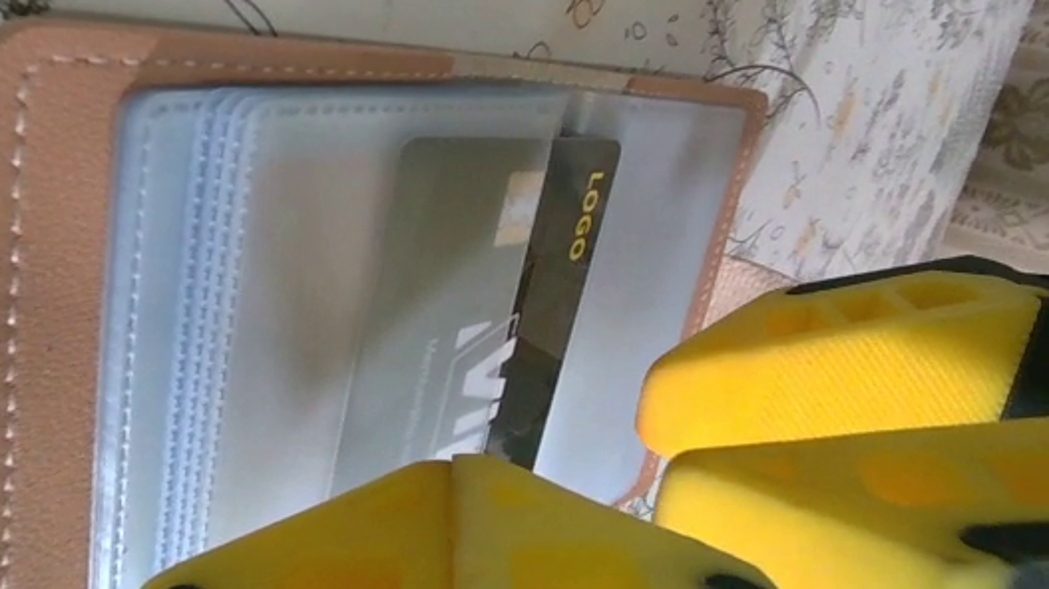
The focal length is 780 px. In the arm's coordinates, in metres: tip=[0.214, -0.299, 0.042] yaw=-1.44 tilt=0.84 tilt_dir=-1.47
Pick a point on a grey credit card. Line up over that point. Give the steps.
Grey credit card: pixel (438, 335)
Spot straight below the gripper: (366, 437)
Offset right in the picture ≈ 0.014 m
Offset up in the picture ≈ 0.009 m
Picture right, in the arm's axes = (cos(yaw), sin(yaw)) = (cos(-1.44), sin(-1.44)) = (0.130, -0.991)
Picture up, in the arm's axes = (-sin(yaw), cos(yaw)) = (0.991, 0.130)
Move = offset right · picture right + offset up · picture up = 0.014 · (0.130, -0.991) + 0.009 · (0.991, 0.130) = (0.011, -0.013) m
New position = tip + move = (0.214, -0.299) + (0.011, -0.013) = (0.225, -0.312) m
Length of the move = √(0.011² + (-0.013)²) = 0.017 m
Lined up to begin with (within 0.02 m)? 0.017 < 0.02, so yes
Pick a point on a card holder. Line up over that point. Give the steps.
Card holder: pixel (62, 92)
Spot straight below the gripper: (366, 437)
Offset right in the picture ≈ -0.025 m
Offset up in the picture ≈ 0.054 m
Picture right, in the arm's axes = (cos(yaw), sin(yaw)) = (cos(-1.44), sin(-1.44)) = (0.130, -0.991)
Picture up, in the arm's axes = (-sin(yaw), cos(yaw)) = (0.991, 0.130)
Move = offset right · picture right + offset up · picture up = -0.025 · (0.130, -0.991) + 0.054 · (0.991, 0.130) = (0.050, 0.032) m
New position = tip + move = (0.214, -0.299) + (0.050, 0.032) = (0.264, -0.267) m
Length of the move = √(0.050² + 0.032²) = 0.059 m
Lined up to begin with (within 0.02 m)? 0.059 ≥ 0.02, so no
